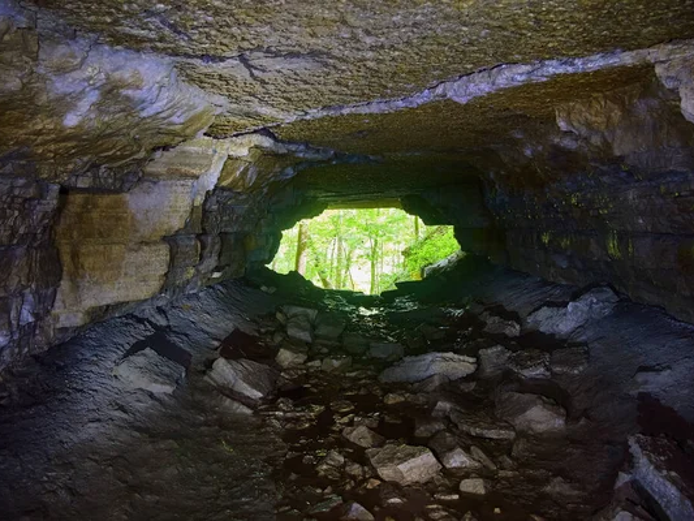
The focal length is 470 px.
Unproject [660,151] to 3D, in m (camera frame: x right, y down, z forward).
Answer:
(2.80, -0.97, 4.12)

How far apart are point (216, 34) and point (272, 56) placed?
18.8 inches

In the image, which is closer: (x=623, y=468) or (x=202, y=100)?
(x=623, y=468)

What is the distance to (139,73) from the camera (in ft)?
10.8

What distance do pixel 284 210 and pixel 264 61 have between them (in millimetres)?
9059

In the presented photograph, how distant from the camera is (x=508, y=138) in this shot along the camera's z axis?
6.41m

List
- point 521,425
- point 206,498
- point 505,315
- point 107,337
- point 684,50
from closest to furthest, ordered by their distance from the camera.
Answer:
point 684,50
point 206,498
point 521,425
point 107,337
point 505,315

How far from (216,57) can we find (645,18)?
274cm

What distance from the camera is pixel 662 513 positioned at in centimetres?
287

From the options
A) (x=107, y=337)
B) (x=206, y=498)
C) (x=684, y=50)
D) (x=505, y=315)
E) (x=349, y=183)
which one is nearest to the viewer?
(x=684, y=50)

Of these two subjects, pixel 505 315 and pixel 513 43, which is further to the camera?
pixel 505 315

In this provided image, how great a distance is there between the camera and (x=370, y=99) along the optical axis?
15.1 feet

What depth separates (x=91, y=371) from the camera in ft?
15.7

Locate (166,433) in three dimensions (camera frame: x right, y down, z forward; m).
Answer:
(-1.67, 1.59, 4.43)

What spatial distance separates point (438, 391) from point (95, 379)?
3617mm

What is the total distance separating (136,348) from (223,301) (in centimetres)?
277

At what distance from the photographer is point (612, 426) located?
4.05m

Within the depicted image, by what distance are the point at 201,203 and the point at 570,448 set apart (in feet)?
17.0

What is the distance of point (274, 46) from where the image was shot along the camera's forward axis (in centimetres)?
311

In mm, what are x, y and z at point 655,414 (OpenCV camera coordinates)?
(2583, 1291, 3871)

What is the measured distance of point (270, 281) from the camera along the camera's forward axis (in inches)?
453

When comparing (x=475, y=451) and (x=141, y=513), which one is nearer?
(x=141, y=513)

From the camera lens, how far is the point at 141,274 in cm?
573
